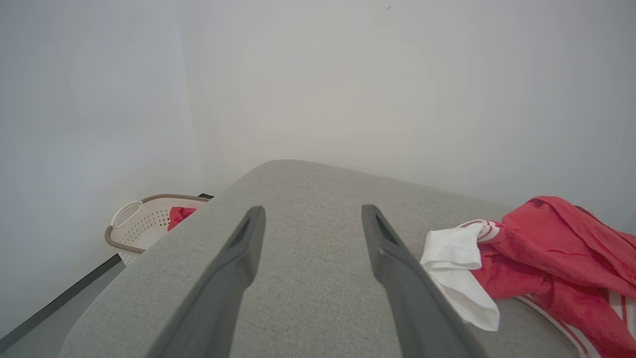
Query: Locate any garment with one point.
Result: (551, 258)
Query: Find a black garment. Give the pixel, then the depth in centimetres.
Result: I can't tell, because I don't see any black garment.
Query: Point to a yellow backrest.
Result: I can't see the yellow backrest here.
